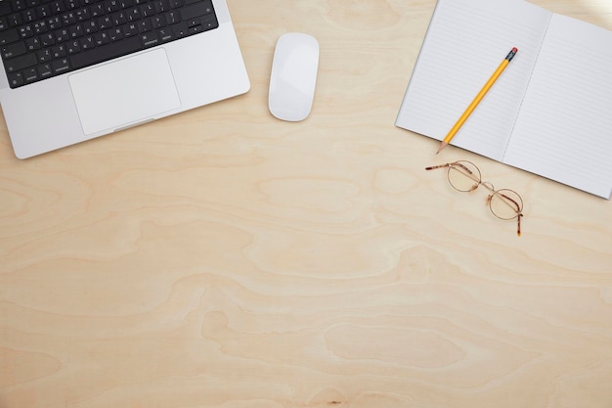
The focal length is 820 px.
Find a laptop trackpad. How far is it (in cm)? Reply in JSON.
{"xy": [124, 92], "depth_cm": 104.5}
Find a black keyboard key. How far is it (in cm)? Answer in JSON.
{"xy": [105, 53], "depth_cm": 104.1}
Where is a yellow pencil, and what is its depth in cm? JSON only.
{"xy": [477, 99], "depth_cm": 105.9}
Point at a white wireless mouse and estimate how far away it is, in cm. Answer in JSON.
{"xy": [293, 76], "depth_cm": 105.5}
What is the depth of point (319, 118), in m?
1.07
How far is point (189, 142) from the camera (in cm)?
106.2
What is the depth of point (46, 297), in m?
1.03
